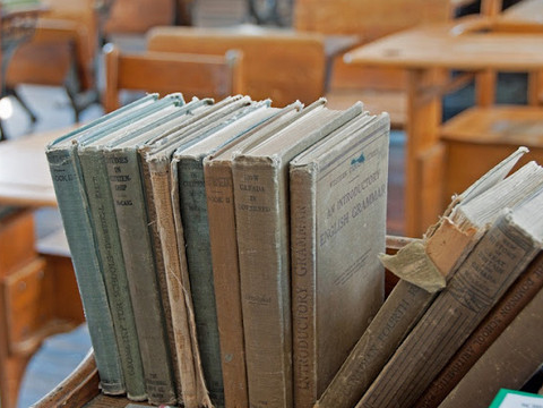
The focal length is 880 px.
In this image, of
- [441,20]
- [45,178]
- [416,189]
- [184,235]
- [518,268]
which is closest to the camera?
[518,268]

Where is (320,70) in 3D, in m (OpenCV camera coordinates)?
(0.16, -0.43, 2.85)

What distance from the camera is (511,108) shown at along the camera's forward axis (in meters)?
3.43

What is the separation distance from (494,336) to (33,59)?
16.0 feet

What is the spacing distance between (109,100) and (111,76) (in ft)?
0.22

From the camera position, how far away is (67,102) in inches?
240

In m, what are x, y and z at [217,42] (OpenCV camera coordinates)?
(-0.18, -0.53, 2.91)

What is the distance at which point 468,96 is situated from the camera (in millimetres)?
5842

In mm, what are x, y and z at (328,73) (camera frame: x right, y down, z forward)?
(218, -499, 3370)

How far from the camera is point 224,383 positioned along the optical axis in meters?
0.84

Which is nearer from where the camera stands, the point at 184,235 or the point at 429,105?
the point at 184,235

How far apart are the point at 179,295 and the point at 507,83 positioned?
5.36m

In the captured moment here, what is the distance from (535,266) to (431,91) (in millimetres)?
2404

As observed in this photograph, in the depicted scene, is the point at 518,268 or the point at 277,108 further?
the point at 277,108

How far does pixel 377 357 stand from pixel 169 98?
1.23ft

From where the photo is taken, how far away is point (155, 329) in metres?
0.86

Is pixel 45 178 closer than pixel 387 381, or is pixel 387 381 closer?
pixel 387 381

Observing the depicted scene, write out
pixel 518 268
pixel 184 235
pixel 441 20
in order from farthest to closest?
pixel 441 20
pixel 184 235
pixel 518 268

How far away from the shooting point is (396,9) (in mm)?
3830

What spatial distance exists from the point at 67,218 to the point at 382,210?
321 mm

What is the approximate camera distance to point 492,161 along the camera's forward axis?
2.95 m

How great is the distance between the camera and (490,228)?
0.69 m

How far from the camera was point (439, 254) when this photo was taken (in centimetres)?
72
